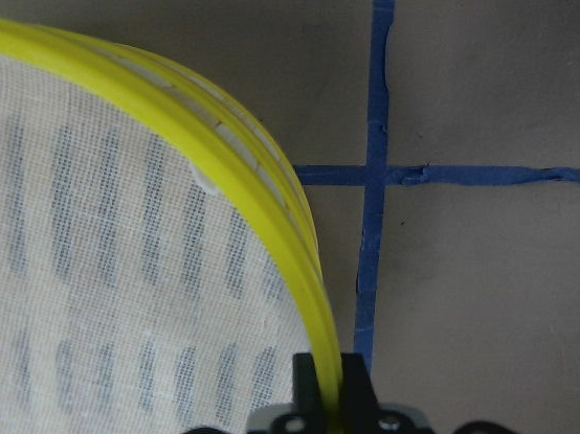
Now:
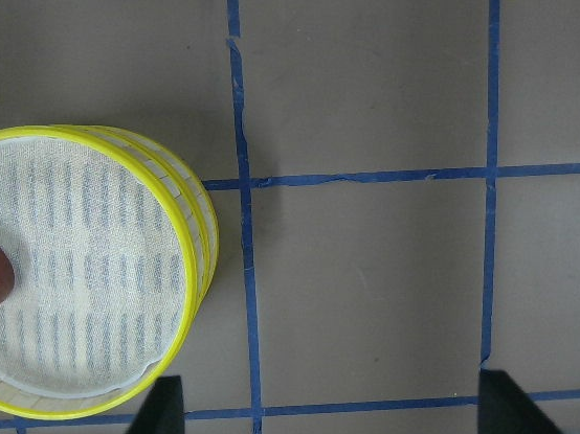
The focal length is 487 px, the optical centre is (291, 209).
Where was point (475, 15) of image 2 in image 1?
out of view
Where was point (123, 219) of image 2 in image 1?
[152, 263]
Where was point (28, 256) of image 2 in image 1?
out of view
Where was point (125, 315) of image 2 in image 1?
out of view
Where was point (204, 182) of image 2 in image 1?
[298, 169]
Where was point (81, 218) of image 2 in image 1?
[49, 255]
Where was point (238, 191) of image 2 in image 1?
[361, 190]
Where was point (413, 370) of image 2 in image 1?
out of view
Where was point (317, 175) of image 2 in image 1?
[515, 167]
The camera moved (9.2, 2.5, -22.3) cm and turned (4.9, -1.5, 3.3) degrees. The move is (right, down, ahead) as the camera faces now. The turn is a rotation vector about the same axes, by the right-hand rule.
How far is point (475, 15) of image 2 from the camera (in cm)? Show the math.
In image 1: out of view, so can't triangulate
Depth ~ 44.1 cm
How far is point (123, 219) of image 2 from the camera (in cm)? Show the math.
In image 1: (152, 263)
Lens distortion: small
Without the rotation = (152, 263) rotated by (-4.9, 1.5, -3.3) degrees = (168, 313)
Shift in y = 313 - 219 = 94 px
Pixels from centre = 313 - 209 = 104 px
Depth = (focal length * move down - pixels from centre * move ahead) / shift = (487 * 2.5 - 104 * (-22.3)) / 94 = (1217.5 - (-2319.2)) / 94 = 3536.7 / 94 = 37.6 cm
